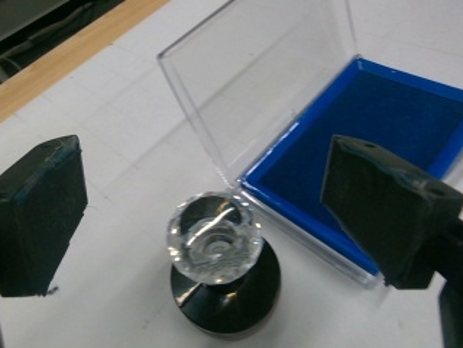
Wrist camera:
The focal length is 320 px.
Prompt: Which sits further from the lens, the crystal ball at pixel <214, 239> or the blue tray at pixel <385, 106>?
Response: The blue tray

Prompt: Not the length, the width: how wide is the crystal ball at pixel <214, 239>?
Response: 3.3 centimetres

